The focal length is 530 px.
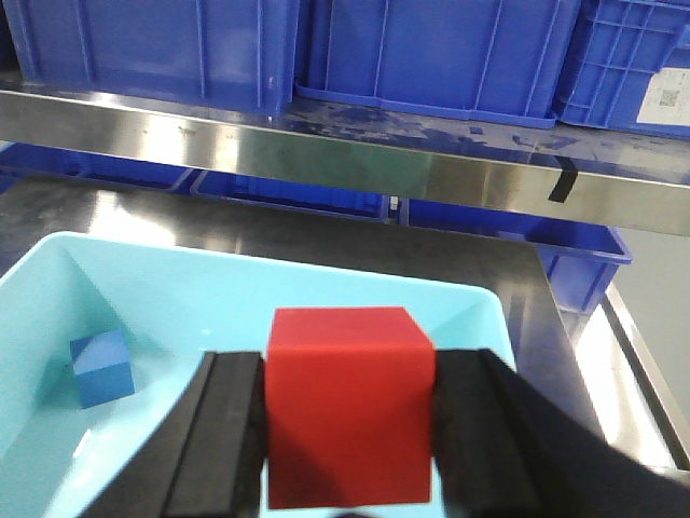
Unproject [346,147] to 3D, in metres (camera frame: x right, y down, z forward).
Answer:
(0.002, -0.098, 0.556)

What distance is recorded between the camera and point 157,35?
1.928 feet

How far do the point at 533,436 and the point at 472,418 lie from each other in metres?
0.01

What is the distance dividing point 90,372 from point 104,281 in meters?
0.07

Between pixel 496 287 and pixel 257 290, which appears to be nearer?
pixel 257 290

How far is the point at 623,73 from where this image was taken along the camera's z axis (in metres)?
0.68

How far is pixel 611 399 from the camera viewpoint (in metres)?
0.96

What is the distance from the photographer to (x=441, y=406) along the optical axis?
0.10 meters

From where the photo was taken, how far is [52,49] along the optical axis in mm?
605

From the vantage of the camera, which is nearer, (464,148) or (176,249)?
(176,249)

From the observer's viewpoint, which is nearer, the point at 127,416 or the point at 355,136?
the point at 127,416

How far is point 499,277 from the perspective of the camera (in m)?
0.55

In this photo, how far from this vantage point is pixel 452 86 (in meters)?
0.69

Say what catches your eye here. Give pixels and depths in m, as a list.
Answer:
- red cube [347, 399]: 0.101 m
- pale tub [226, 286]: 0.381 m
- blue cube [104, 368]: 0.359 m

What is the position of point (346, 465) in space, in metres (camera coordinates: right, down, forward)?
(0.000, 0.044, 0.105)

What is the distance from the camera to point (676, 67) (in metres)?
0.67

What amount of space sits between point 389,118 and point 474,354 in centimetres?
58.4

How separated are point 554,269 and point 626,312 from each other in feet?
0.60
